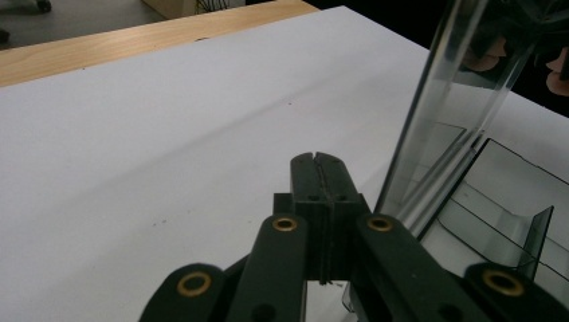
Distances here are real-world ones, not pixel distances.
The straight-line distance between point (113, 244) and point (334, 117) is 20.1 centimetres.
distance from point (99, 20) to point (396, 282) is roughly 184.8 centimetres
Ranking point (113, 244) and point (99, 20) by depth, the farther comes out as point (99, 20).
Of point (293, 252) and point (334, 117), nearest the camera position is point (293, 252).
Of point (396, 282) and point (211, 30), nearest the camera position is point (396, 282).
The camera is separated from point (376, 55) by 37.9 centimetres.
